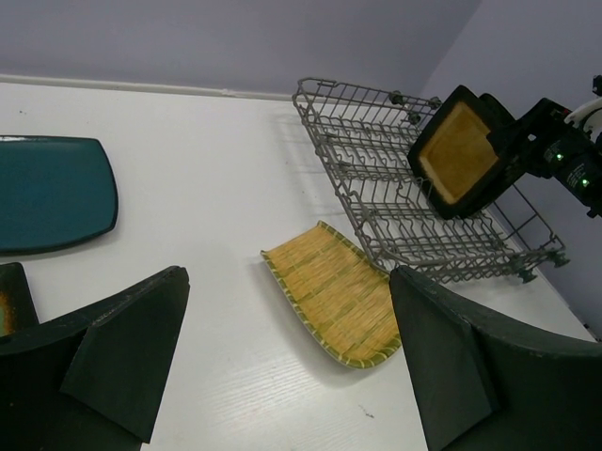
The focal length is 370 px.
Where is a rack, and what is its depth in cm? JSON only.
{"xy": [372, 142], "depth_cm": 82.1}
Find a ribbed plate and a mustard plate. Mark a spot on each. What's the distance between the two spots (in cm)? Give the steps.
Ribbed plate: at (333, 293), depth ~ 52.2 cm
Mustard plate: at (458, 150), depth ~ 69.6 cm
Difference in the image plane ~ 34.9 cm
Depth difference = 69.6 - 52.2 = 17.4 cm
Total distance = sqrt(difference in the image plane**2 + depth difference**2) = sqrt(34.9**2 + 17.4**2) = 39.0 cm
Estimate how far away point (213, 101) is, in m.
0.711
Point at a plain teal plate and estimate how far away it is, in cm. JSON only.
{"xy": [52, 193], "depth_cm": 44.8}
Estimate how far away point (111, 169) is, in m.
0.501
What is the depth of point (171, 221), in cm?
50.5
